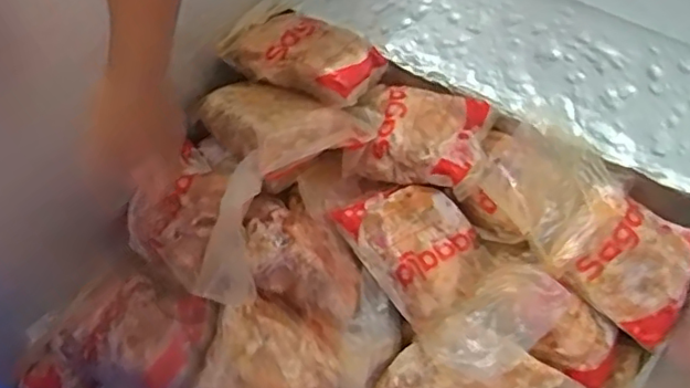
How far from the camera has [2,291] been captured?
2.918 feet

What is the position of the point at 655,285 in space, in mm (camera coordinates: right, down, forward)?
(399, 117, 878)

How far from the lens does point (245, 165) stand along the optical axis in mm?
767

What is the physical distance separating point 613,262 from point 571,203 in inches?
3.59

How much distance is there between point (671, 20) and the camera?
3.435ft

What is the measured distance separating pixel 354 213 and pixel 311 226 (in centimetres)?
6.1

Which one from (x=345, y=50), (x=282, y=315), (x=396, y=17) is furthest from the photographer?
(x=396, y=17)

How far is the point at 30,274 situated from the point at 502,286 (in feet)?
2.14

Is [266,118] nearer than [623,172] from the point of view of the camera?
Yes

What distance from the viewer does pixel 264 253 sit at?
0.83 metres

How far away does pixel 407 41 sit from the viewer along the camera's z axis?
1.03m

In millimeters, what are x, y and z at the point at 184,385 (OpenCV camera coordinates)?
(-199, 235, 812)

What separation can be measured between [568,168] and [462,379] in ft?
1.08

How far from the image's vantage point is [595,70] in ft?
3.35

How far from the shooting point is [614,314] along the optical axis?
0.88m

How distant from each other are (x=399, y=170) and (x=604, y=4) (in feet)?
1.50

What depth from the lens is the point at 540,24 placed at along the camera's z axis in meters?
1.05

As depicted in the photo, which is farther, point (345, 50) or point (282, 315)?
point (345, 50)

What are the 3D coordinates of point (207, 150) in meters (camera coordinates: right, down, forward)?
(-0.201, -0.063, 0.942)

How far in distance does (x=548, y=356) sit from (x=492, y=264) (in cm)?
13.5

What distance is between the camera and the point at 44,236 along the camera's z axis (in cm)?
91.9

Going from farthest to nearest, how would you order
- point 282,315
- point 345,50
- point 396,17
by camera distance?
point 396,17 > point 345,50 > point 282,315

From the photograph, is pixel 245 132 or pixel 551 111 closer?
pixel 245 132
